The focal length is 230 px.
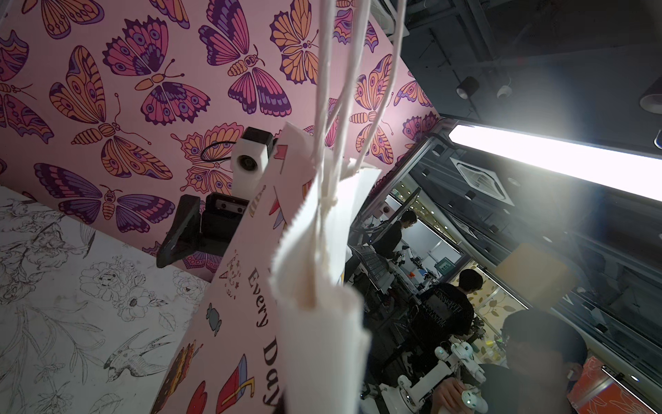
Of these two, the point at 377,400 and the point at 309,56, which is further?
the point at 309,56

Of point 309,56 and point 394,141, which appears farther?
point 394,141

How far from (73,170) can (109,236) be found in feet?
0.596

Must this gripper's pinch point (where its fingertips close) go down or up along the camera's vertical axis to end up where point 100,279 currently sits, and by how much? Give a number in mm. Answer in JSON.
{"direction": "down", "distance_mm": 119}

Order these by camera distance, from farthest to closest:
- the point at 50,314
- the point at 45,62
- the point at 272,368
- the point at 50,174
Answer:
the point at 50,174, the point at 45,62, the point at 50,314, the point at 272,368

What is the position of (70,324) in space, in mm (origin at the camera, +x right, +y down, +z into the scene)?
(-486, 223, 451)

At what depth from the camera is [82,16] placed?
19.53 inches

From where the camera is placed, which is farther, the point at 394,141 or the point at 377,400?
the point at 394,141

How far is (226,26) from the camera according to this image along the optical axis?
560mm

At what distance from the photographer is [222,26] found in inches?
21.98

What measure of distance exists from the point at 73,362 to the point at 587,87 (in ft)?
9.032

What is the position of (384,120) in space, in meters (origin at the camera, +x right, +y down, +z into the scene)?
(0.209, -0.247, 0.749)

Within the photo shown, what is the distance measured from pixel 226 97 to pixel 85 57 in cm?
29.9

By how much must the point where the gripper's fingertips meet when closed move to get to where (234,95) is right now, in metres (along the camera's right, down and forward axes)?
(-0.227, -0.318, 0.526)

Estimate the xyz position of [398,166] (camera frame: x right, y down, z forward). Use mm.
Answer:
(276, -120, 818)

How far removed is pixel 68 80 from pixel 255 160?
623 mm

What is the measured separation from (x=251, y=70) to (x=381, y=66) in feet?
1.227

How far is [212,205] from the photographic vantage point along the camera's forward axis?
287 mm

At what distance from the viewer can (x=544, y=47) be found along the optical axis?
168.1cm

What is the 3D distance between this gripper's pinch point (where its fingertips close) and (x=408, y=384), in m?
1.120

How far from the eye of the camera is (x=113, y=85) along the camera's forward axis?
0.553 m

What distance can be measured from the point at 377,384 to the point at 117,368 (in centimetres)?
61.6

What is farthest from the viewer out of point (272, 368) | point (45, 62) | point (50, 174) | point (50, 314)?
point (50, 174)

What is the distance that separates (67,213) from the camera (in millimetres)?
638

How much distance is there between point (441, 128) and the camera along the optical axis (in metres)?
0.757

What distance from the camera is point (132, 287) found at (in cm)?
58.5

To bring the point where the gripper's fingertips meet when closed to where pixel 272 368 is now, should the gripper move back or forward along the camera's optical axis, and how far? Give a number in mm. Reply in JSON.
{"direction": "back", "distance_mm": 27}
